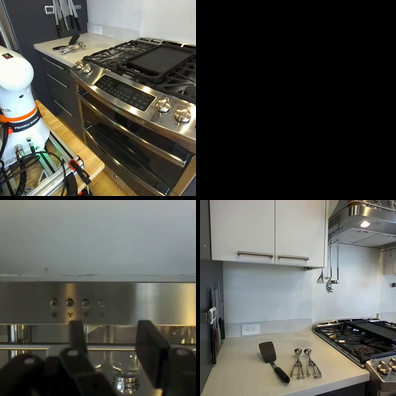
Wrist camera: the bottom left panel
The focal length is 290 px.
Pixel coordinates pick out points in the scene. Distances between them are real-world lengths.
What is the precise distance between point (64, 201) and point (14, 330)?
0.52 meters

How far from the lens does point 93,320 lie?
320mm

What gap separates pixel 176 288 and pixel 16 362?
0.807 ft

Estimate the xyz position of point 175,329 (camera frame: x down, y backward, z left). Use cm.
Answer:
(3.7, -36.1, -9.1)

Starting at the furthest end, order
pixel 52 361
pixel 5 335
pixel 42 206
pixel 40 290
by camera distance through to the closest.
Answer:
pixel 42 206 → pixel 5 335 → pixel 40 290 → pixel 52 361

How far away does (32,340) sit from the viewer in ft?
1.13

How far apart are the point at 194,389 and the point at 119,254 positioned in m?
0.71

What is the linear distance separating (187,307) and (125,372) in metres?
0.11

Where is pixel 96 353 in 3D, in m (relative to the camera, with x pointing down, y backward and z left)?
(0.069, -0.359, 0.003)

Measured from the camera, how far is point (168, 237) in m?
0.80

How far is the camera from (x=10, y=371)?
0.11 meters

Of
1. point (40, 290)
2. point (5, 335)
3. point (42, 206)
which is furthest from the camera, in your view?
point (42, 206)

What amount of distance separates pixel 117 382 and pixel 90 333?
2.86 inches

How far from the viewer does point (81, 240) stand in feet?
2.55

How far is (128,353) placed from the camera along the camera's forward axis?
0.36 metres

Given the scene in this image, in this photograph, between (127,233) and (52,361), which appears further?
(127,233)

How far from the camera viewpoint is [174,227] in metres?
0.80

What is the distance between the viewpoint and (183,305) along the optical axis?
1.083 ft

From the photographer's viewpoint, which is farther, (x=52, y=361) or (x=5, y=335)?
(x=5, y=335)

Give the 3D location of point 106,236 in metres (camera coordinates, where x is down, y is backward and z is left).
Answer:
(-0.163, -0.783, -0.020)

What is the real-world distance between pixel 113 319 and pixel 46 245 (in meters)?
0.50

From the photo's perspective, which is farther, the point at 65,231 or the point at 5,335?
the point at 65,231

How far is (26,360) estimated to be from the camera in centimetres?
11.5
